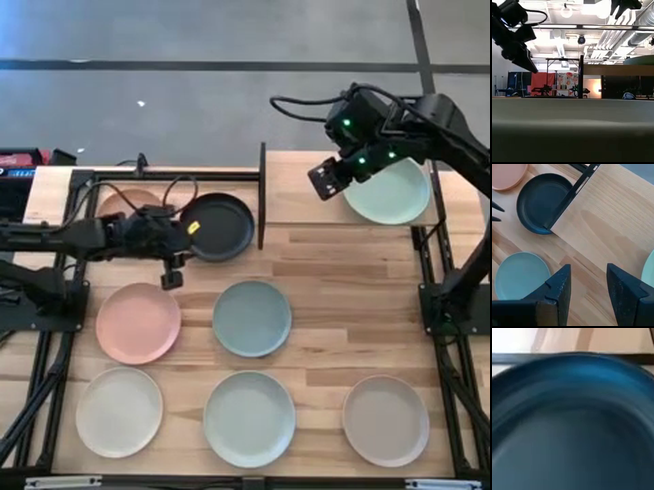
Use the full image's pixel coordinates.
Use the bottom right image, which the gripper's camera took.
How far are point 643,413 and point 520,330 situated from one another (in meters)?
0.17

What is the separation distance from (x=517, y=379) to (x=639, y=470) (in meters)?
0.12

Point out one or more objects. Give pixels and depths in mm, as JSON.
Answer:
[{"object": "black plate", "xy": [548, 474], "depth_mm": 250}]

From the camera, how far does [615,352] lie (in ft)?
0.96

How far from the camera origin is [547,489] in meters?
0.24

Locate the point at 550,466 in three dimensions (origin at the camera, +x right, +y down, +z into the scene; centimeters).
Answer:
(-1.5, 4.1, 25.2)

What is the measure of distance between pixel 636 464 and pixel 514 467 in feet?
0.30

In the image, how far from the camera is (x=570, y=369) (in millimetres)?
266

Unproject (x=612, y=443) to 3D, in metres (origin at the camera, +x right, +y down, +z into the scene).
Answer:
(0.027, 0.023, 0.240)

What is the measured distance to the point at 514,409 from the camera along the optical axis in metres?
0.28

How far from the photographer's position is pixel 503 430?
0.918 ft

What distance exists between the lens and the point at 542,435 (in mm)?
268

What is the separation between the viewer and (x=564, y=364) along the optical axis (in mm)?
267

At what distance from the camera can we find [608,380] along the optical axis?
0.825 ft
